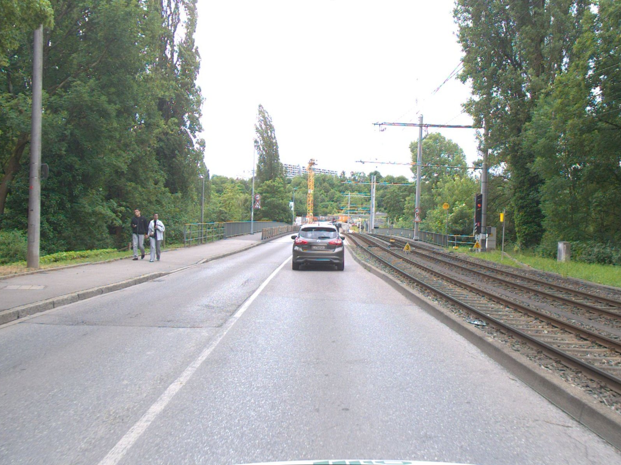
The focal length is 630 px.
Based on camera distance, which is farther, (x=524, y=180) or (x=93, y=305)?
(x=524, y=180)

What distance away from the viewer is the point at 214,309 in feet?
37.9

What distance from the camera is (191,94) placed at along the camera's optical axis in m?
44.2

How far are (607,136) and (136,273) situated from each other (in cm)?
2151

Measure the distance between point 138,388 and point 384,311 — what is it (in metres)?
6.04

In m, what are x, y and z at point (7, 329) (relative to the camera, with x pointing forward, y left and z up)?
(9.09, 4.31, -1.33)

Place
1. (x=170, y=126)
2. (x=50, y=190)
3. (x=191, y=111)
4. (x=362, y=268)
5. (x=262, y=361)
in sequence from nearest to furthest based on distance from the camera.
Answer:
(x=262, y=361)
(x=362, y=268)
(x=50, y=190)
(x=170, y=126)
(x=191, y=111)

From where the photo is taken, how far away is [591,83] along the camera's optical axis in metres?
25.3

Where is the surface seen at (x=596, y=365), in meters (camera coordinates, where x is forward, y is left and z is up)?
(8.92, -4.12, -1.83)

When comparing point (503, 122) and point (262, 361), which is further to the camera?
point (503, 122)

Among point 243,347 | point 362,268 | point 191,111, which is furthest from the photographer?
point 191,111

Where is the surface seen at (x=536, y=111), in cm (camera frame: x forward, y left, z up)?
(3249, -1184, 605)

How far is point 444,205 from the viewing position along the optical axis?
47675 millimetres

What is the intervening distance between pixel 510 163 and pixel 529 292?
2129 cm

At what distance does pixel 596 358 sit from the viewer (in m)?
9.52

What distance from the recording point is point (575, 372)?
814 centimetres

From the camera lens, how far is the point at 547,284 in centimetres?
2130

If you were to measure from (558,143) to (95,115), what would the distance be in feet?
72.4

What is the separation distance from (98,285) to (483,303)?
29.7 ft

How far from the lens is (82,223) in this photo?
29741 millimetres

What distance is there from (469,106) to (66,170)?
75.4 ft

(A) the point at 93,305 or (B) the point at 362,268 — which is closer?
(A) the point at 93,305

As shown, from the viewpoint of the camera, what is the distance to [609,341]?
10536mm
